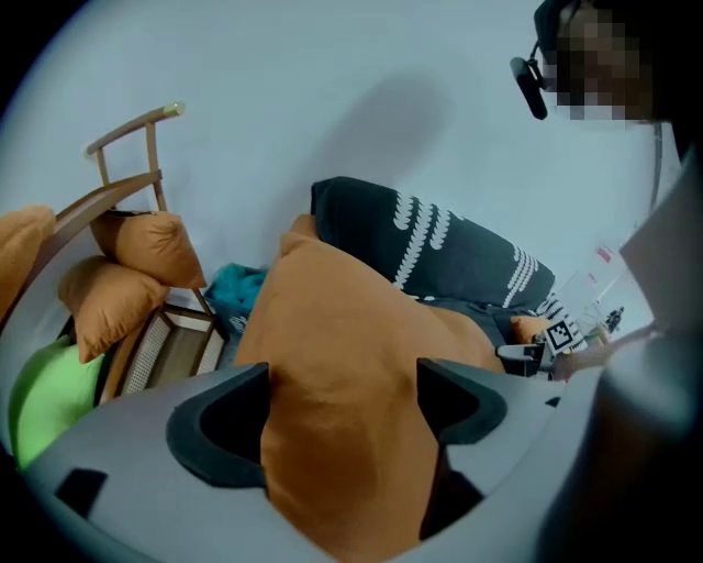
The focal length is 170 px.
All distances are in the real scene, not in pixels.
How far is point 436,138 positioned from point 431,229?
0.790 ft

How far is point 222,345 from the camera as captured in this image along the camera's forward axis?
0.580m

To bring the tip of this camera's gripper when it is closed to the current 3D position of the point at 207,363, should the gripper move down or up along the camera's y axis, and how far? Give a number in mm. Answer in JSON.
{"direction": "down", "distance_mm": 242}

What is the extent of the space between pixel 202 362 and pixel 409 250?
0.772m

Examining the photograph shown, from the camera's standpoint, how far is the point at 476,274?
0.515m

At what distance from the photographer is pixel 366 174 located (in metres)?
0.374

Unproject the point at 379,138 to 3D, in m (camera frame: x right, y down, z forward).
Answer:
(0.069, -0.339, 0.313)

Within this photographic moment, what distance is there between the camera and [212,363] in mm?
500

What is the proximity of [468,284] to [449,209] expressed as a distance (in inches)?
10.99

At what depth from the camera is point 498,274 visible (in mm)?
529

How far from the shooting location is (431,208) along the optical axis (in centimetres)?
40.6

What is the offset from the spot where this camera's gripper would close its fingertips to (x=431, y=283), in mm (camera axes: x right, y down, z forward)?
(259, -52, 403)

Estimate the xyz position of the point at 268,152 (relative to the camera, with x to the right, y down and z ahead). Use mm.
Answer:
(-197, -316, 317)

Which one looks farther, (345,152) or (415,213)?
(415,213)

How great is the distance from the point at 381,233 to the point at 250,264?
18.01 inches

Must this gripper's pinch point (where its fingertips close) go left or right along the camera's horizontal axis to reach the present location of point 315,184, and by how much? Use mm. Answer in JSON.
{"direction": "left", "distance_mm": 94}

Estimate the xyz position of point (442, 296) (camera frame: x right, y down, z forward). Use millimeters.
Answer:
(331, 49, 550)

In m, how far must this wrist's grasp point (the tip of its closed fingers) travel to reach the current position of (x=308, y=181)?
0.427

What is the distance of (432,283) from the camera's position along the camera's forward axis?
0.513 meters

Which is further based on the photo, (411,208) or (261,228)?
(261,228)

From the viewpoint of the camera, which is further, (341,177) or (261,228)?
(261,228)

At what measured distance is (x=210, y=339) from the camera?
483 millimetres

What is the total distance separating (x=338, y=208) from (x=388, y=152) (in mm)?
188

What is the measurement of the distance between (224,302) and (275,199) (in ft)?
1.185

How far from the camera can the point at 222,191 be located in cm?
36.5
